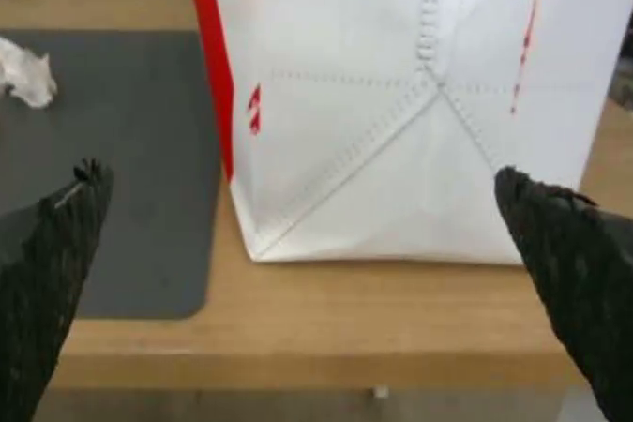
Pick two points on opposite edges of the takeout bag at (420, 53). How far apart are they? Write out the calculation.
True size ≈ 23.1 cm
Edge pixels: (209, 53), (618, 53)
Size in pixels = 618 - 209 = 409 px
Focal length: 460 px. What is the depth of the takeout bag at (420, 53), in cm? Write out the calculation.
Depth = focal length × true size / size in pixels = 460 × 23.1 / 409 = 26.0 cm
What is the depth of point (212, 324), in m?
0.261
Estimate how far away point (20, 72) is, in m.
0.434
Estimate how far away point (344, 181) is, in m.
0.271
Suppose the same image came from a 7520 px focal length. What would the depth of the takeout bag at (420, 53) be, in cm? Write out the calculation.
Depth = focal length × true size / size in pixels = 7520 × 23.1 / 409 = 424.7 cm
